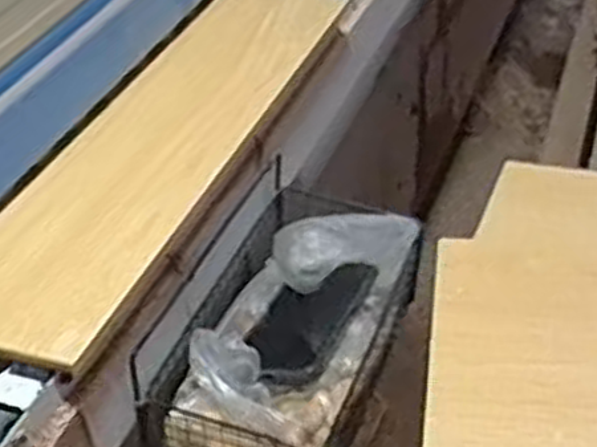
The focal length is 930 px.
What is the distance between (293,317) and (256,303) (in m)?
0.038

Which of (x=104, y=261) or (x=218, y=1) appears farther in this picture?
(x=218, y=1)

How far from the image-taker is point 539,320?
59.5 cm

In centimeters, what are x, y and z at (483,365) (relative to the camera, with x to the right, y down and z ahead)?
(11.3, 8.6, 56.0)

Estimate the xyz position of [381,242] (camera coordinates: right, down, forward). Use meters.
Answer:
(0.067, 0.015, 0.752)

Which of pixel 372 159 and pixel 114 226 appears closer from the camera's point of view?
pixel 114 226

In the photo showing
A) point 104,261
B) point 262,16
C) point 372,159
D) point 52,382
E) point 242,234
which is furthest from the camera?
point 372,159

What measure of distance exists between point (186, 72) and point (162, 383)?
28.6cm

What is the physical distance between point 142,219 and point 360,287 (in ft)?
0.713

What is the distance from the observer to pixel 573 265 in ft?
2.102

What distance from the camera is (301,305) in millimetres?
786

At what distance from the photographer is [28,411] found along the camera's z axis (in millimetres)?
531

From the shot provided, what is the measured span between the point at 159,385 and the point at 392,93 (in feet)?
3.467

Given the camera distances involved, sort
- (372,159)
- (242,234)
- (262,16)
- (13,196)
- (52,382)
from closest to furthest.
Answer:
1. (52,382)
2. (13,196)
3. (242,234)
4. (262,16)
5. (372,159)

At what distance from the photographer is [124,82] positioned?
2.666 ft

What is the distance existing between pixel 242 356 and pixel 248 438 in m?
0.065

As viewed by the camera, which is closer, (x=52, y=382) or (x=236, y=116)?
(x=52, y=382)

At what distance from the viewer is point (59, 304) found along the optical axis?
0.574 m

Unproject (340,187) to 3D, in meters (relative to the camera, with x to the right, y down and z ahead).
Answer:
(0.062, -0.052, 1.380)

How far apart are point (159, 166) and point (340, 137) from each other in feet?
2.189

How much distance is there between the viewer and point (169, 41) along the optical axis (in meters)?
0.853

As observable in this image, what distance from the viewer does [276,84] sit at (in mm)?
785

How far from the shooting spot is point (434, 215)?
78.93 inches
